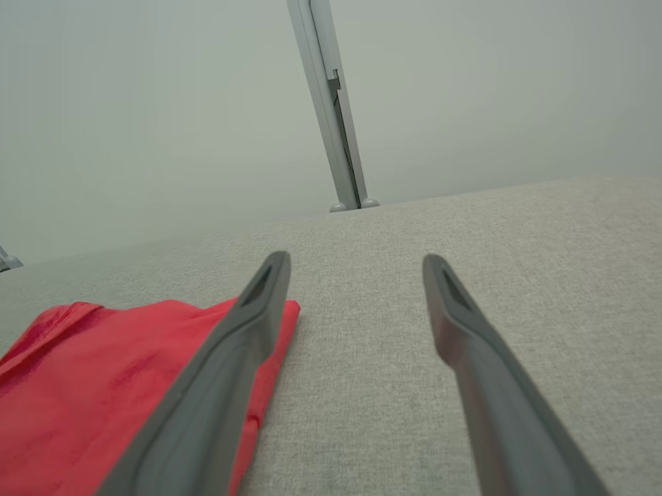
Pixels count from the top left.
> From pixel (432,464), how far is pixel (199,288)? Use centimeters.
26.3 cm
> When you look at this photo, can you tell me which of the two, pixel (651,42) or pixel (289,480), is positioned farther away from the camera that took it?
pixel (651,42)
> Compute the depth of pixel (465,173) in camera coordinates. Use centimeters.
65.4 cm
> How far from pixel (82,228) is pixel (465,173)? Use centimeters.
94.2 cm
> What's the z-distance of pixel (199,288) from the camera? Use centimeters.
34.2 cm
> Find the depth of pixel (432,464). Use centimeters.
16.0 cm
> Looking at this photo, what's the depth of pixel (568,181)? Use centimeters.
37.7 cm
> How far is pixel (82,228) from me, looking through this camera? Use centimeters.
89.9 cm
